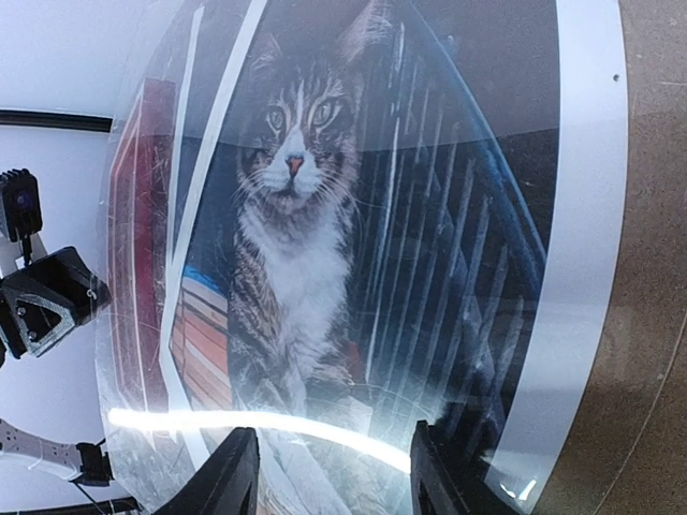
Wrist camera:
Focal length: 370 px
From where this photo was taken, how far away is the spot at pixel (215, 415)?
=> Approximately 21.5 cm.
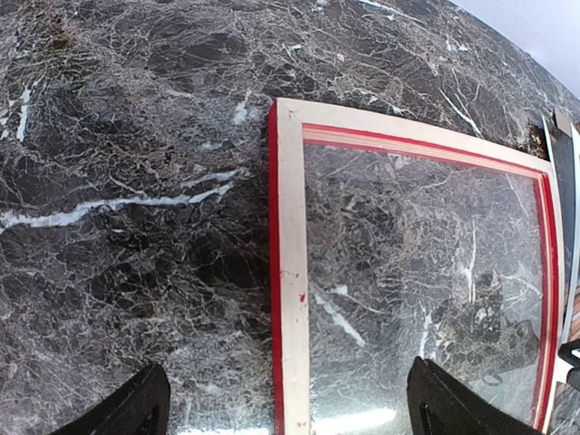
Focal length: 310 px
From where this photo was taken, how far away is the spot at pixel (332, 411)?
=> Approximately 17.5 cm.
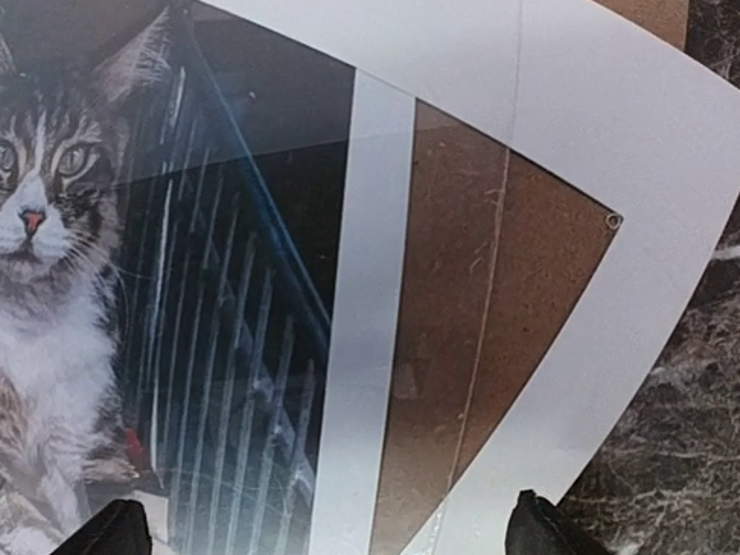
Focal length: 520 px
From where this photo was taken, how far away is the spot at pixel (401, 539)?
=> Approximately 12.5 cm.
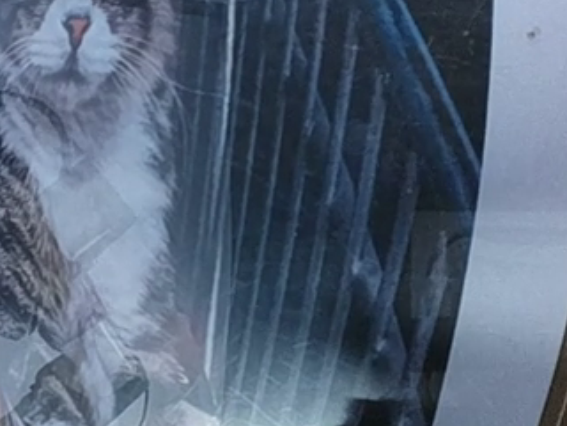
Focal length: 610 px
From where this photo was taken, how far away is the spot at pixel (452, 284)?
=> Approximately 8.6 cm.
